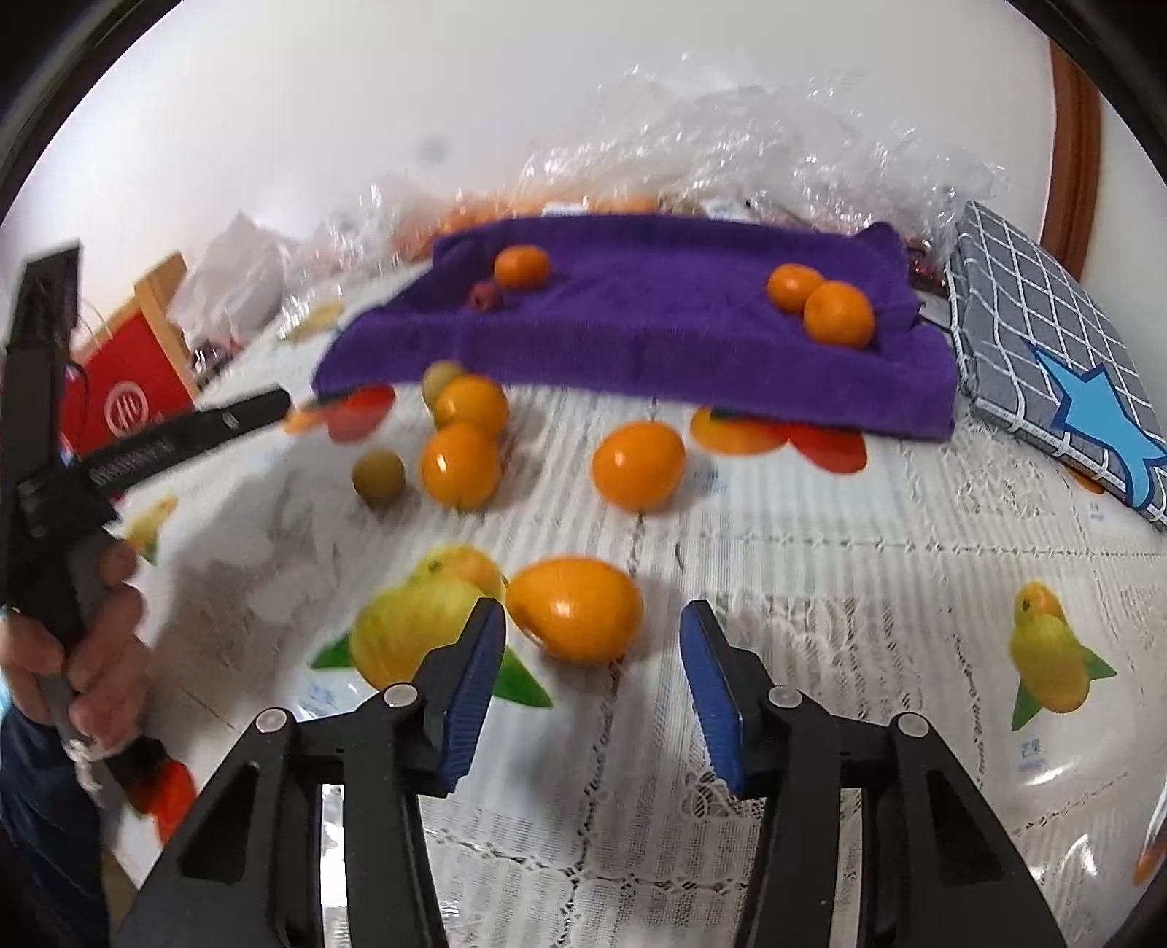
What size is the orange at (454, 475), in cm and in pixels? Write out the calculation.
True size: about 3.2 cm
Edge pixels: (436, 501), (485, 433)
Apparent size = sqrt((485 - 436)^2 + (501 - 433)^2) = 84 px
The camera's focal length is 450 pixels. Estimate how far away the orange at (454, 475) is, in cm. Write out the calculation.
Distance from the camera = focal length * true size / apparent size = 450 * 3.2 / 84 = 17.1 cm
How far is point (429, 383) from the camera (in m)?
0.207
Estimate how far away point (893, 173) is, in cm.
23.7
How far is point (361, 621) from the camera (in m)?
0.143
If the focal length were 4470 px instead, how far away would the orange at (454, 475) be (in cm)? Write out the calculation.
Distance from the camera = focal length * true size / apparent size = 4470 * 3.2 / 84 = 170.3 cm
